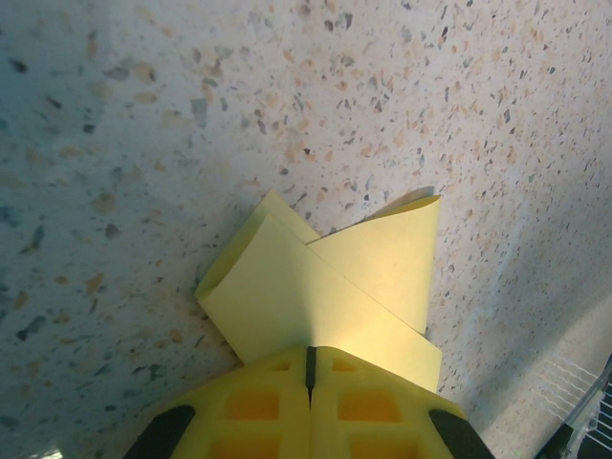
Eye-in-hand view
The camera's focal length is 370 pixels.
For this image, determine the depth of the point at (424, 272).
Options: 114 millimetres | 240 millimetres
114 millimetres
How far is the half-folded paper plane at pixel (325, 287) located from the point at (579, 20)?
Options: 29 millimetres | 61 millimetres | 127 millimetres
127 millimetres
Any idea how far the point at (435, 57) is from the point at (424, 272)?
Options: 60 millimetres | 117 millimetres
60 millimetres
Camera-to-half-folded paper plane at pixel (325, 287) range?
Options: 13 millimetres | 88 millimetres | 46 millimetres | 24 millimetres
88 millimetres
depth from camera for the point at (435, 57)
Options: 61 millimetres | 43 millimetres | 30 millimetres | 87 millimetres
87 millimetres
Estimate the camera's range to the point at (579, 20).
Options: 382 millimetres | 218 millimetres | 124 millimetres
124 millimetres
